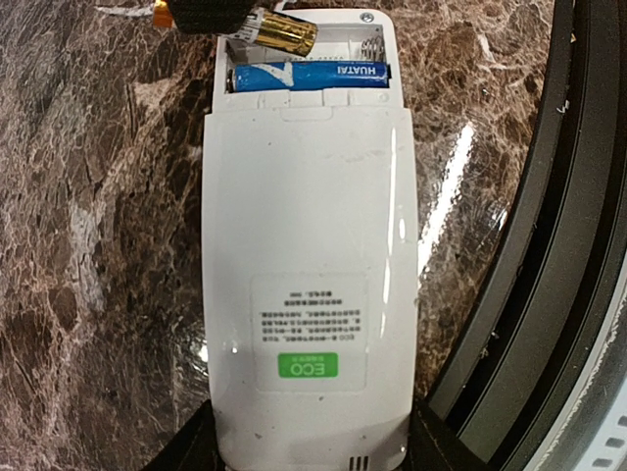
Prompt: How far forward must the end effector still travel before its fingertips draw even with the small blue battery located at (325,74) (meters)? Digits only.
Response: 0.030

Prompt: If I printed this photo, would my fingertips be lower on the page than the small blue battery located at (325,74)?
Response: yes

